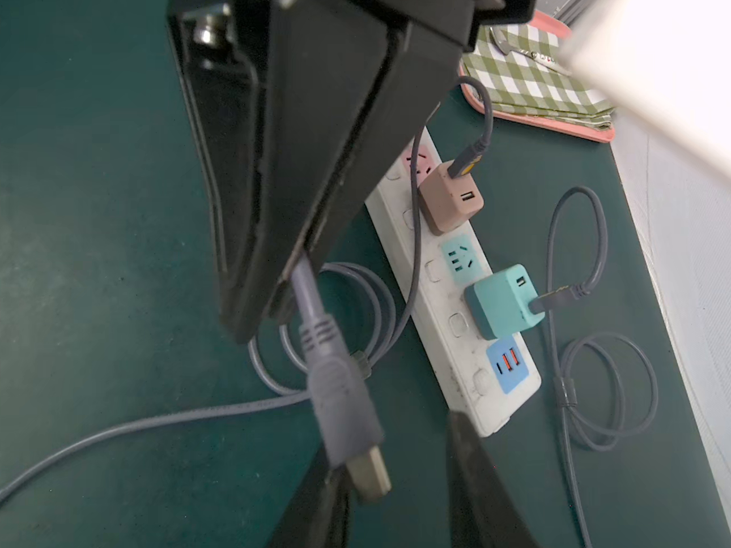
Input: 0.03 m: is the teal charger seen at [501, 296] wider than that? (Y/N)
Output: Y.
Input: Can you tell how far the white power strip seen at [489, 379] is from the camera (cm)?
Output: ~29.3 cm.
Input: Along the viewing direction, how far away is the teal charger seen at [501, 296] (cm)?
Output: ~27.6 cm.
